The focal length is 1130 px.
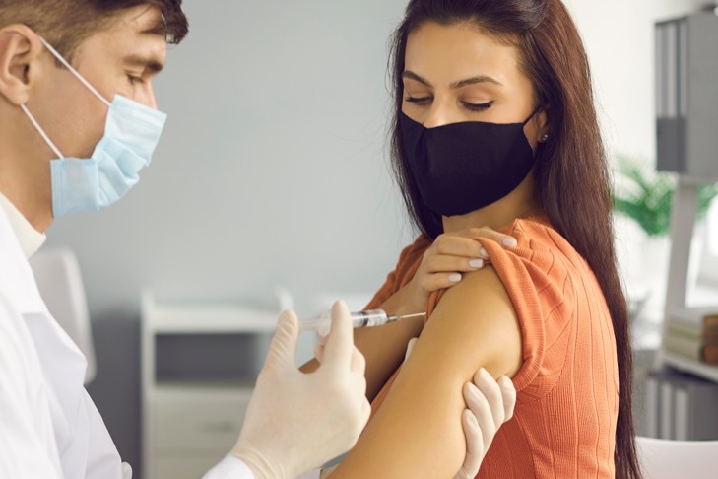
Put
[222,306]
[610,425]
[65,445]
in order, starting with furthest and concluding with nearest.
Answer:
[222,306], [610,425], [65,445]

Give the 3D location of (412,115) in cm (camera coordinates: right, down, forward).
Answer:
(7, -16, 143)

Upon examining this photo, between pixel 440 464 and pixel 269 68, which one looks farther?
pixel 269 68

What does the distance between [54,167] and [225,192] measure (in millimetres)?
3164

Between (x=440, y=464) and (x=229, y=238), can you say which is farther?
(x=229, y=238)

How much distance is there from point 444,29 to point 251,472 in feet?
1.93

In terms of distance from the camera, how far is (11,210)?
106 cm

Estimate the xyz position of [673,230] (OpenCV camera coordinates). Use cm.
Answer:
(80, -2, 292)

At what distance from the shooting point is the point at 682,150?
2632 mm

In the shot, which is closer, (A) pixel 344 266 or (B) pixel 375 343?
(B) pixel 375 343

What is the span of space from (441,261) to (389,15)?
10.1ft

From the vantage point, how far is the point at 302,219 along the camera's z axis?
4.26m

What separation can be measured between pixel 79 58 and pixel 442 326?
1.56ft

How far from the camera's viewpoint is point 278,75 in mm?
4221

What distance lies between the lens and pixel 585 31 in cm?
406

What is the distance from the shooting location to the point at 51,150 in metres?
1.05

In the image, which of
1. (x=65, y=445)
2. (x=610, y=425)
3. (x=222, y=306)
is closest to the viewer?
(x=65, y=445)

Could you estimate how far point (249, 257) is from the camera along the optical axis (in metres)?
4.24

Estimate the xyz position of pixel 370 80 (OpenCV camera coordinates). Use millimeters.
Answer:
(44, -602, 4262)

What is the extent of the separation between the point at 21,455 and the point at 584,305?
654 mm

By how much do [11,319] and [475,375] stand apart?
49 centimetres

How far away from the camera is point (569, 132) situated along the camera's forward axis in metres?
1.36

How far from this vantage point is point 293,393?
1.06 metres
